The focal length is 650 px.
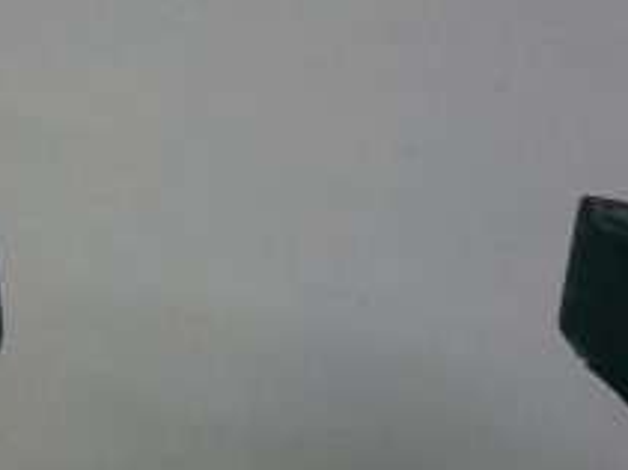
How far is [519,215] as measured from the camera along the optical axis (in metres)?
0.221

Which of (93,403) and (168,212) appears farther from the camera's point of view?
(168,212)

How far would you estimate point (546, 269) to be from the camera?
0.208 meters

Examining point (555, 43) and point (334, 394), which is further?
point (555, 43)

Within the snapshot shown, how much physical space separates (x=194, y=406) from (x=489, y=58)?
0.602 feet

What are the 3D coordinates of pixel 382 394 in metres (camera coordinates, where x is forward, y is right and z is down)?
(0.180, 0.017, 0.042)

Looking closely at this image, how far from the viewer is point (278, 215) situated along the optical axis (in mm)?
217

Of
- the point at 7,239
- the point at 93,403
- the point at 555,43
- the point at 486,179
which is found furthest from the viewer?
the point at 555,43

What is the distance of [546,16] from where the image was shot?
290 millimetres

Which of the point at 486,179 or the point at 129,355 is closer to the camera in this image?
the point at 129,355

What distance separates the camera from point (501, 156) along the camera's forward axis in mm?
237

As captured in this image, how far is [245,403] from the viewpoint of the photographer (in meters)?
0.177

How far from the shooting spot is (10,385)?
0.575 feet

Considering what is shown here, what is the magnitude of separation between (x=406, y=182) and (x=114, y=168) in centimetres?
10.3

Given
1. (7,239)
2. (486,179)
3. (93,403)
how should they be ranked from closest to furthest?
(93,403)
(7,239)
(486,179)

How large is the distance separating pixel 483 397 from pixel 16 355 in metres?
0.130

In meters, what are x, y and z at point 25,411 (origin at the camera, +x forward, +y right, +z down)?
(0.171, -0.079, 0.049)

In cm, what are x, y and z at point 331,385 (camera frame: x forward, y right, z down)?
(18.2, 0.4, 4.0)

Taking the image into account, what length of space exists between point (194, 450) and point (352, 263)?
2.91 inches

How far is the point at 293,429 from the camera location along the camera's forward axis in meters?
0.173

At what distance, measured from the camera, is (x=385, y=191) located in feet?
0.737

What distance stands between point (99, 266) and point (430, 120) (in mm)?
131

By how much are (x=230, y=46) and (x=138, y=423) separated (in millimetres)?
167
